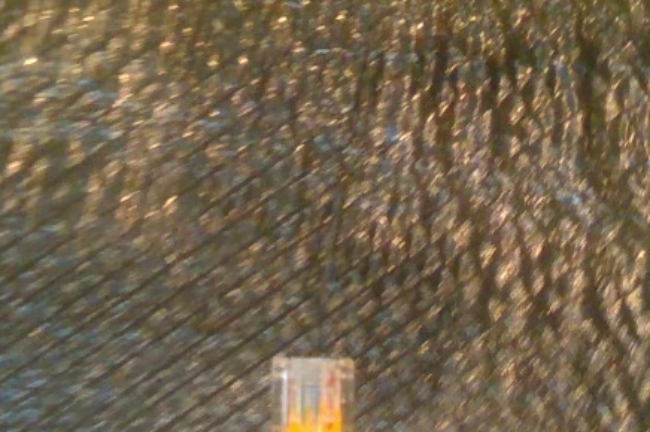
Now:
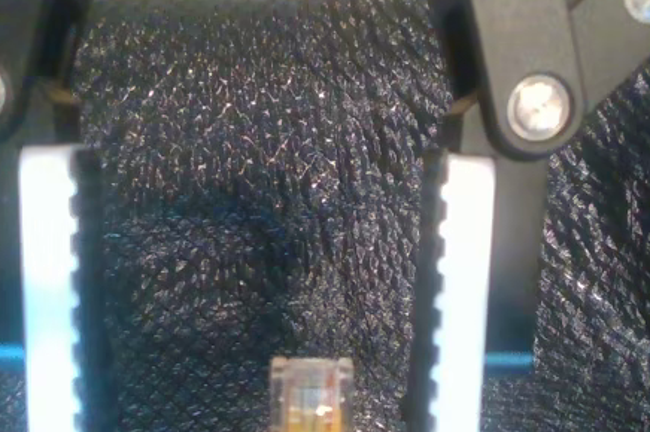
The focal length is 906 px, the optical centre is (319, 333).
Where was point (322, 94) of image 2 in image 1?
out of view
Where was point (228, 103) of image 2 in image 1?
out of view
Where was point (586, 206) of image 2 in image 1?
out of view
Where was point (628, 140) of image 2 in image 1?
out of view
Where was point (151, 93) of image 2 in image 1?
out of view
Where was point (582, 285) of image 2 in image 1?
out of view
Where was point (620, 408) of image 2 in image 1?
out of view
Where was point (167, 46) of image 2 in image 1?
out of view
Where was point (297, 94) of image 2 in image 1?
out of view
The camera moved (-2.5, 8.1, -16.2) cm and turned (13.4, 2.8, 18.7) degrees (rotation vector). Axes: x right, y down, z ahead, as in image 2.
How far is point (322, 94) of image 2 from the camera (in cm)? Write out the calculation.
Same point in image 1: out of view, so can't triangulate
Depth ≈ 48.9 cm
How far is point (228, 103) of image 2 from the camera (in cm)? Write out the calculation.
Same point in image 1: out of view, so can't triangulate
Depth ≈ 48.5 cm
